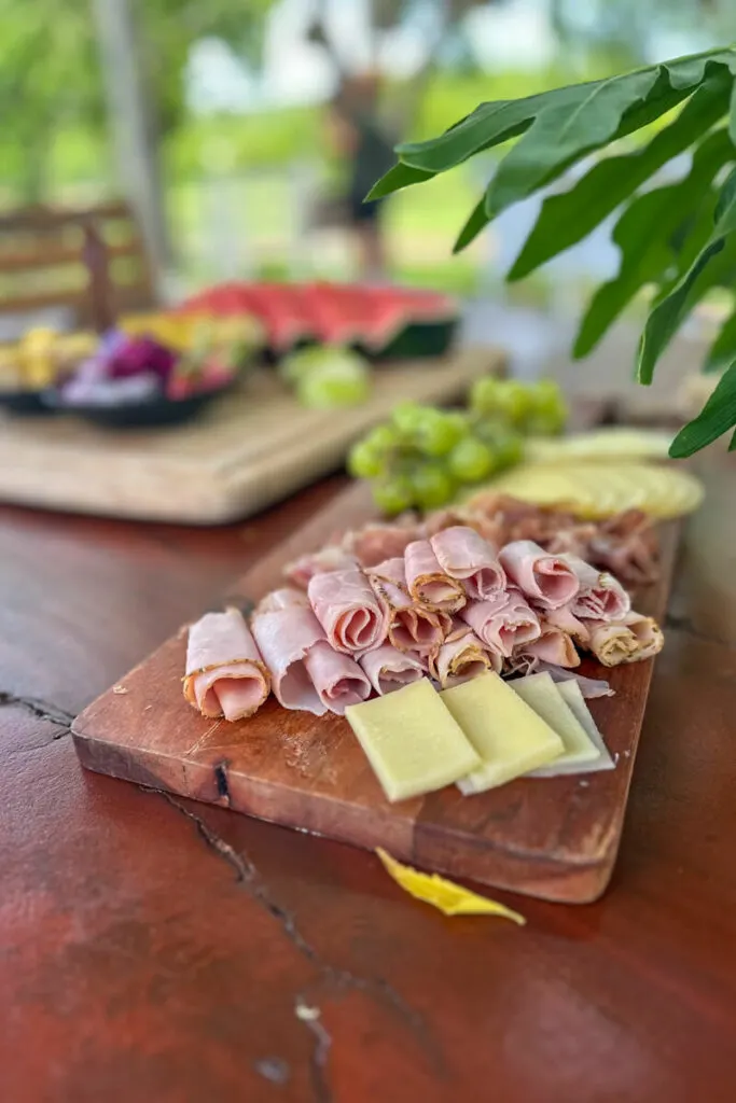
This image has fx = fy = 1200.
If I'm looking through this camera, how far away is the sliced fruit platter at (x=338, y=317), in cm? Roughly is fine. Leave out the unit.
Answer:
134
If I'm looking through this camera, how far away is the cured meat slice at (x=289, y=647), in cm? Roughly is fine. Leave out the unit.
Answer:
63
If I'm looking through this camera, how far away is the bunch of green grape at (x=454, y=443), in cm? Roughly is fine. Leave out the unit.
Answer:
89
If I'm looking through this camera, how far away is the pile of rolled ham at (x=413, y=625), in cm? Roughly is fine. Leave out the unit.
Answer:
64
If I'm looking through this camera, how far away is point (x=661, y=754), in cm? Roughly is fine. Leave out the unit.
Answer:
63
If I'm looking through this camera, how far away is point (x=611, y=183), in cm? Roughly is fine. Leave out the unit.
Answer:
74
